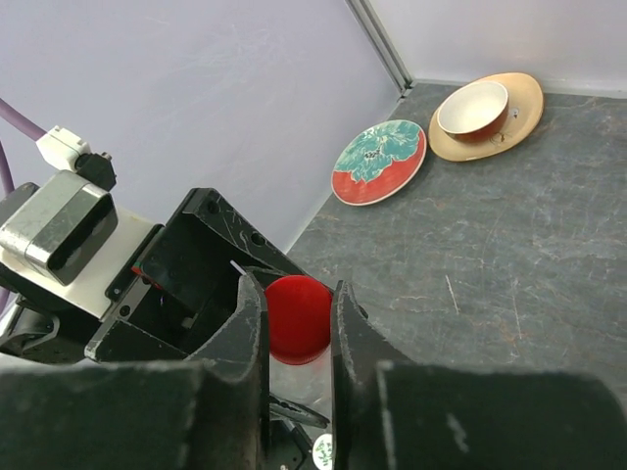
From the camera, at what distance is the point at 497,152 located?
2.074 ft

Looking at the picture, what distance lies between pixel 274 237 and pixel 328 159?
0.741 feet

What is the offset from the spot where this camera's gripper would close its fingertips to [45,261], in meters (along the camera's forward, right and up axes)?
(0.009, -0.109, 0.010)

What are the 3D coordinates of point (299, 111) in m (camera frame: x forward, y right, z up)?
(0.826, -0.027, 0.269)

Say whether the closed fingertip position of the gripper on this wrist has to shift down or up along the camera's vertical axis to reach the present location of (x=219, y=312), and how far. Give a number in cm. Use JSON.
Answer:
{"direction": "down", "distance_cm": 2.7}

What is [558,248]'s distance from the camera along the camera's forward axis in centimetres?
51.7

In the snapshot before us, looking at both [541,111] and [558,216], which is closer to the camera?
[558,216]

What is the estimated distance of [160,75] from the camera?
2.144ft

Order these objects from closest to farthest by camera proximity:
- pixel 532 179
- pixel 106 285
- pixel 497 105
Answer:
pixel 106 285 → pixel 532 179 → pixel 497 105

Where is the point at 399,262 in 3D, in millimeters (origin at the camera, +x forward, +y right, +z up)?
(662, 151, -47)

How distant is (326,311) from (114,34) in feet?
2.163

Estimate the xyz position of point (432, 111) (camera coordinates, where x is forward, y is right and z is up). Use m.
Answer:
(0.808, 0.256, 0.264)

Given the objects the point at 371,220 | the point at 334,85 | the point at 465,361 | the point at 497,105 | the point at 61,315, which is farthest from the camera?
the point at 334,85

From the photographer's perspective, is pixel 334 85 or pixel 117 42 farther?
pixel 334 85

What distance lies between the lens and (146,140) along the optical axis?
67.7 centimetres

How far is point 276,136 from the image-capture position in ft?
2.681

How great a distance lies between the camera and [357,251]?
0.733m

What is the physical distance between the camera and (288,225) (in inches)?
36.12

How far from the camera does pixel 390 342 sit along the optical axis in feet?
0.288

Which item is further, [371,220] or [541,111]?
[371,220]

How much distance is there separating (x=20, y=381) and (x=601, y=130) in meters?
0.721

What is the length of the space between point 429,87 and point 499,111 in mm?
280

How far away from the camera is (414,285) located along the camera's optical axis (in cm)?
62.2

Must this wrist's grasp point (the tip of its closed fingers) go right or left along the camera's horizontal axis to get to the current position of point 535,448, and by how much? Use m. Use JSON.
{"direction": "right", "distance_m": 0.019}

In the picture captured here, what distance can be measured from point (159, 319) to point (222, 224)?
66mm

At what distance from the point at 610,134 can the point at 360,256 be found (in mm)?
427

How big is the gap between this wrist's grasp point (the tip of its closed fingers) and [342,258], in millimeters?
601
